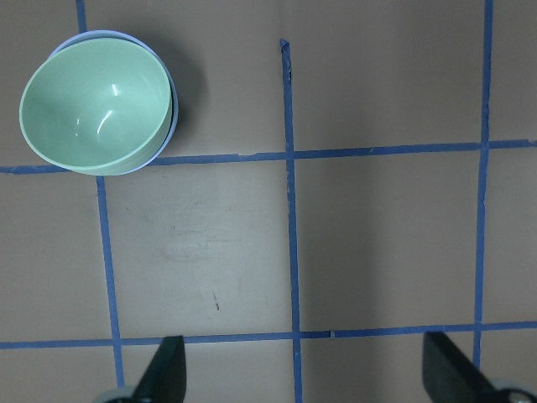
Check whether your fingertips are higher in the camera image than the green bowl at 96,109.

no

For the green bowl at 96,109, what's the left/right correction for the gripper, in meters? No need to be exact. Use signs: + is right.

-0.22

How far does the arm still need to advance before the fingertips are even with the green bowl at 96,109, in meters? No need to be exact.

0.31

